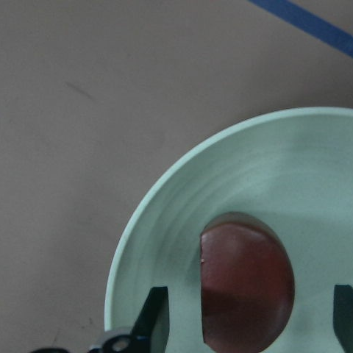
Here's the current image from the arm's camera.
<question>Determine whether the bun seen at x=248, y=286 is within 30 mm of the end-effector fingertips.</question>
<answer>yes</answer>
